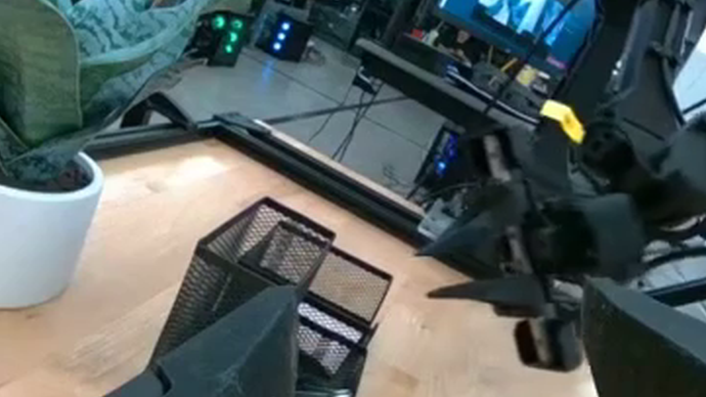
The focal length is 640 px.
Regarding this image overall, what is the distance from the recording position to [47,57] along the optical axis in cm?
30.3

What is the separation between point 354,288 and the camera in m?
0.518

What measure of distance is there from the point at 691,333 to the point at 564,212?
0.365 m

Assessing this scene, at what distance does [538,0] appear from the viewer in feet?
5.114

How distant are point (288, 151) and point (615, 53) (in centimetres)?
42.0

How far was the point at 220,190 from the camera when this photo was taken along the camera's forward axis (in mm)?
667

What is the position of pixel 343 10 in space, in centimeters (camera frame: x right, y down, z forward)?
(-7.6, -154.5, 520.2)

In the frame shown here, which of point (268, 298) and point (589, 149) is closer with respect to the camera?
point (268, 298)

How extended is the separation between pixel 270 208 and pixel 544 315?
20.7cm

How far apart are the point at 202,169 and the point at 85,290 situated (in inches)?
11.85

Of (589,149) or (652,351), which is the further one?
(589,149)

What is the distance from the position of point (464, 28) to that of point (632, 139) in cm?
98.8

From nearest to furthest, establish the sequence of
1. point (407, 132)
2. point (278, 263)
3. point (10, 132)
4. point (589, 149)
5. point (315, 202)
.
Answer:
point (10, 132) < point (278, 263) < point (589, 149) < point (315, 202) < point (407, 132)

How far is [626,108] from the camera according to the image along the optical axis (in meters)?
0.526

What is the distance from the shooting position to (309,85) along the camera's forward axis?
17.106ft

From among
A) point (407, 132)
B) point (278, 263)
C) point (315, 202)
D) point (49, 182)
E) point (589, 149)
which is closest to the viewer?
point (49, 182)

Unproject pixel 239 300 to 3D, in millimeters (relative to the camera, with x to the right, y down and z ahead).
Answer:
(-56, 50, 315)

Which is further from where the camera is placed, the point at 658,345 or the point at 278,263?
the point at 278,263

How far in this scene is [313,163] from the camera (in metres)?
0.841

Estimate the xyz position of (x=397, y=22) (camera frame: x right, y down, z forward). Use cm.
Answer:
(10.5, -40.6, 145.5)

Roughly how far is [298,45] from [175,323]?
5182 millimetres

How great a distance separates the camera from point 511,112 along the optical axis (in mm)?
1307

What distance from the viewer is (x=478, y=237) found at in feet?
1.463
